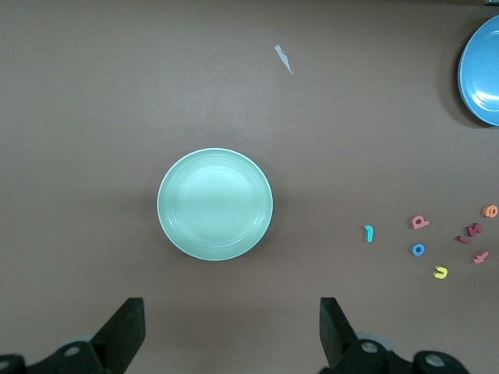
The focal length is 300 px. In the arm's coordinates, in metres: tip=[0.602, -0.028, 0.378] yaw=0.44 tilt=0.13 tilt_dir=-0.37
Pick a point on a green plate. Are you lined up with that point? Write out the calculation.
Green plate: pixel (215, 194)
Where the gripper would land: (227, 187)
Offset right in the image ~ -0.021 m
Offset up in the image ~ -0.011 m
Image right, in the arm's axes = (cos(yaw), sin(yaw)) = (cos(0.44), sin(0.44)) = (0.905, 0.426)
Image up, in the arm's axes = (-sin(yaw), cos(yaw)) = (-0.426, 0.905)
Move = offset right * image right + offset up * image up = -0.021 * (0.905, 0.426) + (-0.011) * (-0.426, 0.905) = (-0.014, -0.019) m
Target = tip + move = (0.602, -0.028) + (-0.014, -0.019) = (0.588, -0.047) m
Length of the move = sqrt((-0.014)**2 + (-0.019)**2) = 0.024 m
Lined up (within 0.02 m)? 0.024 >= 0.02, so no
